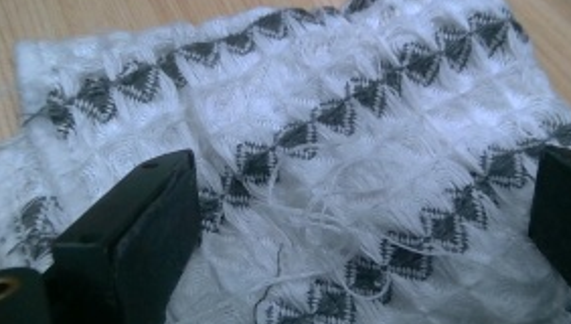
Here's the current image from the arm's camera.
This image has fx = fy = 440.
**How much distance separates the camera from the spot at pixel (503, 144)? Tell me briefly.**
Depth: 4.5 in.

**Of the spot at pixel (268, 19) and the spot at pixel (367, 177), which has the smaller depth? Tell me briefly.**
That's the spot at pixel (367, 177).

**How distant is the spot at pixel (41, 63) from the spot at pixel (367, 177)? Tell me briefly.**
My estimate is 4.0 in.

**For the spot at pixel (142, 142) and the spot at pixel (567, 82), whose distance to the camera is larger? Tell me briefly.**
My answer is the spot at pixel (567, 82).

**Estimate the distance that separates the spot at pixel (567, 82) and the spot at pixel (503, 144). Tell me briefly.**
It comes to 1.7 in.

**is the camera less than 7.2 in away from the spot at pixel (41, 63)**
yes

**how far away is the spot at pixel (142, 142) from the spot at pixel (426, 239)
Tell me briefly.**
Close to 2.8 in.

